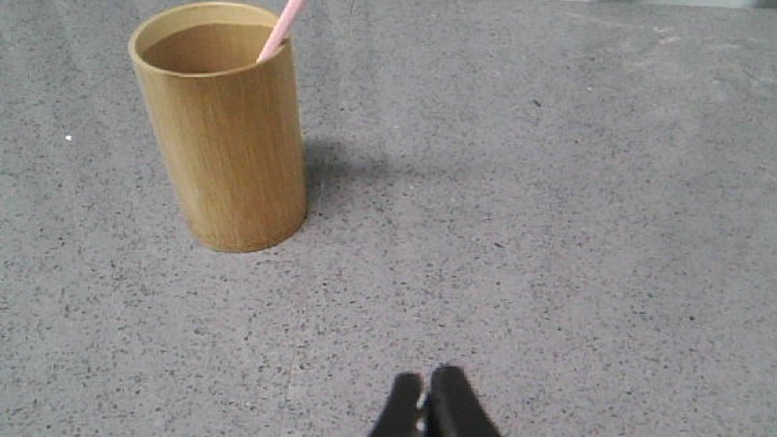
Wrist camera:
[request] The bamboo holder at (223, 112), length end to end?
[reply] approx. 14.6 centimeters
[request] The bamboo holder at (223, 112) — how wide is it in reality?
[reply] approx. 7.8 centimeters
